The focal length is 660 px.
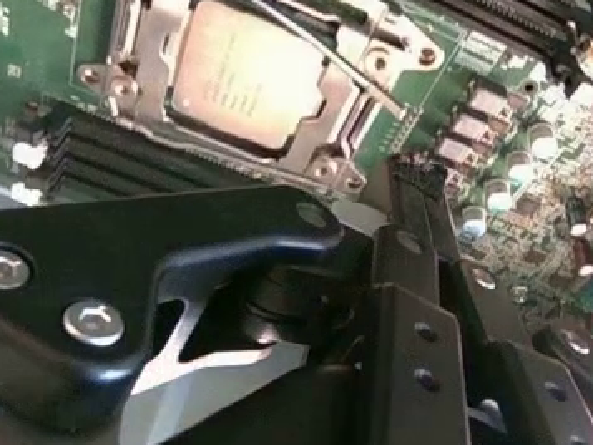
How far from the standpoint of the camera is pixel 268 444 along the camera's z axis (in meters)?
0.072

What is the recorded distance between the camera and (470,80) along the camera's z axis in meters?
0.195

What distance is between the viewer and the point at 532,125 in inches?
7.92

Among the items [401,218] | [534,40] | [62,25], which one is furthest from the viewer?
[62,25]

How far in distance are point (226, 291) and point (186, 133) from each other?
0.410ft

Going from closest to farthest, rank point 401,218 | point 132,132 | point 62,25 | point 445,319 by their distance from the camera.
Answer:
point 445,319 < point 401,218 < point 62,25 < point 132,132

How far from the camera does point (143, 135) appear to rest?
235 millimetres

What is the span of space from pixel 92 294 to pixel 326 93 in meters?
0.135

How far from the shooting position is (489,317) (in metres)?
0.110

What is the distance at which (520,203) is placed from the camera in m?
0.224

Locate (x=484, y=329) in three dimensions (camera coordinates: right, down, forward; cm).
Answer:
(3.1, 1.8, 10.5)

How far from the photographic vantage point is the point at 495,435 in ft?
0.285

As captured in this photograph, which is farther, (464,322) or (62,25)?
(62,25)

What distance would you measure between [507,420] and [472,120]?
0.128 meters

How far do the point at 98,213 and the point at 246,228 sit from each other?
2.3 cm

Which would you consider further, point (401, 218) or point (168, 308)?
point (401, 218)

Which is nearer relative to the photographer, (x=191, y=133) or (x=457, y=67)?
(x=457, y=67)

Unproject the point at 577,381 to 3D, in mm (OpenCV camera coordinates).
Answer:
(47, 27, 106)

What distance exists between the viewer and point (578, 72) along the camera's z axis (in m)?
0.171

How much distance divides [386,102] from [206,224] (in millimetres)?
115

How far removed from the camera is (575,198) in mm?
217

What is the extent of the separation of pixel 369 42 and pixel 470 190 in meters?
0.067

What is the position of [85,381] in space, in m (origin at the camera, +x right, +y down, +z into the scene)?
(-0.022, 0.017, 0.070)
